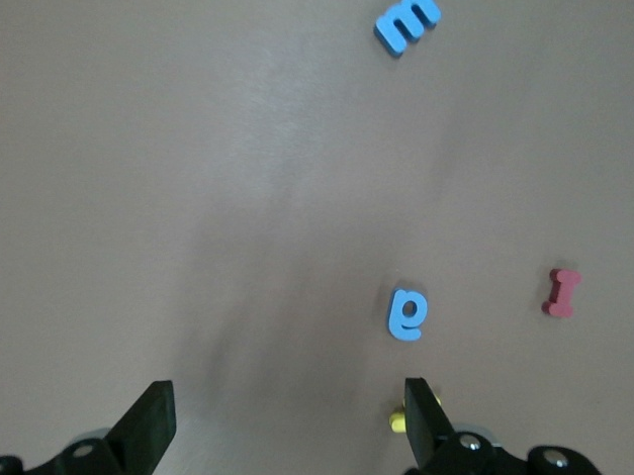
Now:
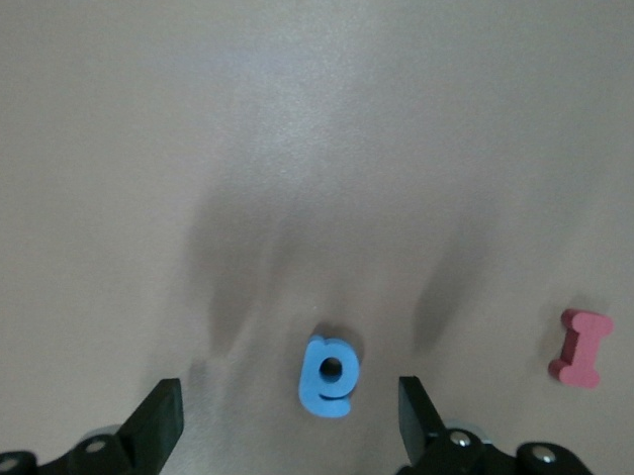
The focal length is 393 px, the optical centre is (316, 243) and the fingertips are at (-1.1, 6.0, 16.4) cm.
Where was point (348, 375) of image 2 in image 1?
[420, 311]
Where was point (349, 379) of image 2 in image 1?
[421, 314]
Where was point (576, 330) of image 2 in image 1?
[559, 281]
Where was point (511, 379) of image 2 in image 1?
[518, 314]
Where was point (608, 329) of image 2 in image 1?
[578, 280]
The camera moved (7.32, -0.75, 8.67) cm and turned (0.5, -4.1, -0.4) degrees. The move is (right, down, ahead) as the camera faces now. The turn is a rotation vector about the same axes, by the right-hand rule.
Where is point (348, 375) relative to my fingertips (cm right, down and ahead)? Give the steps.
Match in image 1: (420, 311)
Lens distortion: small
Corrected for the turn = (420, 311) rotated by (-0.5, 4.1, 0.4) degrees = (450, 317)
Disparity in x = 450 - 348 = 102 px
Pixels from centre = 450 - 316 = 134 px
Depth = (focal length · move right - pixels from centre · move ahead) / disparity = (393 · 7.32 - 134 · 8.67) / 102 = (2876.76 - 1161.78) / 102 = 1714.98 / 102 = 16.8 cm
Right of the camera = (x - centre x) · depth / focal length = (348 - 316) · 16.8 / 393 = 1.4 cm
Down from the camera = (y - centre y) · depth / focal length = (375 - 243) · 16.8 / 393 = 5.6 cm
From the fingertips = (right, down, depth) - fingertips = (1.4, 5.6, 16.8) - (-1.1, 6.0, 16.4) = (2.5, -0.4, 0.4) cm
Is that point where the fingertips would close? maybe
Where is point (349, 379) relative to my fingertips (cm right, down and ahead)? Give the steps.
Match in image 1: (421, 314)
Lens distortion: small
Corrected for the turn = (421, 314) rotated by (-0.5, 4.1, 0.4) degrees = (451, 320)
Disparity in x = 451 - 349 = 102 px
Pixels from centre = 451 - 316 = 135 px
Depth = (focal length · move right - pixels from centre · move ahead) / disparity = (393 · 7.32 - 135 · 8.67) / 102 = (2876.76 - 1170.45) / 102 = 1706.31 / 102 = 16.7 cm
Right of the camera = (x - centre x) · depth / focal length = (349 - 316) · 16.7 / 393 = 1.4 cm
Down from the camera = (y - centre y) · depth / focal length = (379 - 243) · 16.7 / 393 = 5.8 cm
From the fingertips = (right, down, depth) - fingertips = (1.4, 5.8, 16.7) - (-1.1, 6.0, 16.4) = (2.5, -0.2, 0.3) cm
Is that point where the fingertips would close? maybe
